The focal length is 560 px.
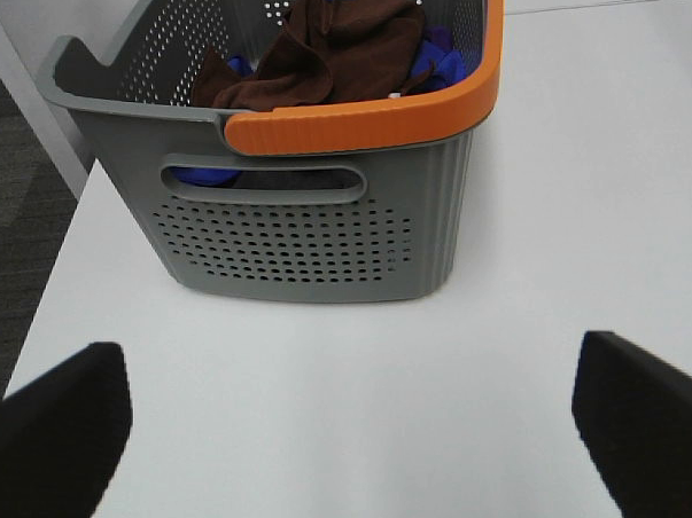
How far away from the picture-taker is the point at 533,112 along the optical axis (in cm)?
56.3

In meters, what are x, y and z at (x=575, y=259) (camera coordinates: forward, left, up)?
(0.446, -0.180, 0.000)

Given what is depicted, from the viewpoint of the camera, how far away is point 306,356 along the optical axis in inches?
16.23

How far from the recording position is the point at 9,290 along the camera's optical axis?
139.4 centimetres

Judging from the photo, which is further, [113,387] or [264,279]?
[264,279]

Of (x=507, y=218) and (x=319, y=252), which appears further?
(x=507, y=218)

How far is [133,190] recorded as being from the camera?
358 millimetres

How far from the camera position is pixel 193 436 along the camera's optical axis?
383 mm

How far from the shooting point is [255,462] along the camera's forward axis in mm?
369

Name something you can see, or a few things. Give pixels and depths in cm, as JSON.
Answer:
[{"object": "dark brown terry towel", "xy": [340, 41], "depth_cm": 52.8}, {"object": "white tabletop", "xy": [557, 208], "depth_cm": 48.1}]

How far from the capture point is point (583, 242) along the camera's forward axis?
45.6 centimetres

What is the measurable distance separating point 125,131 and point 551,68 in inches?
18.78

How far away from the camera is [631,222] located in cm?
46.4

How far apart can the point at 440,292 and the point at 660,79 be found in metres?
0.359

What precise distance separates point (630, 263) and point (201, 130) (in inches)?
13.23

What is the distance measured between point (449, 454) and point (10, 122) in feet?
6.338

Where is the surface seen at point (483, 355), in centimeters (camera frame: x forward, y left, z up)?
(40.1, -9.6, -6.8)

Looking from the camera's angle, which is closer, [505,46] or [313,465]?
[313,465]
